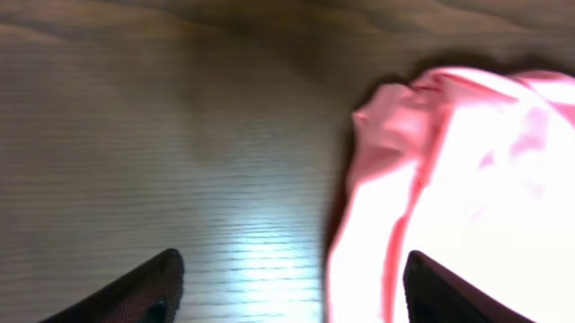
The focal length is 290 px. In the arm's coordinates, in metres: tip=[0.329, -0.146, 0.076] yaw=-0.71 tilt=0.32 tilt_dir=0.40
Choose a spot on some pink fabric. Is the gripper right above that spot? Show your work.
Pink fabric: pixel (462, 178)
Going straight down, the gripper lands at: (267, 194)
Offset right in the picture ≈ 0.105 m
Offset up in the picture ≈ 0.015 m
Picture right, in the arm's axes = (cos(yaw), sin(yaw)) = (cos(-0.71), sin(-0.71)) = (0.758, -0.652)
Picture up, in the arm's axes = (-sin(yaw), cos(yaw)) = (0.652, 0.758)
Move = offset right · picture right + offset up · picture up = 0.105 · (0.758, -0.652) + 0.015 · (0.652, 0.758) = (0.089, -0.057) m
Goal = tip + move = (0.329, -0.146) + (0.089, -0.057) = (0.418, -0.203) m
Length of the move = √(0.089² + (-0.057)²) = 0.106 m
Lined up (within 0.02 m)? 0.106 ≥ 0.02, so no
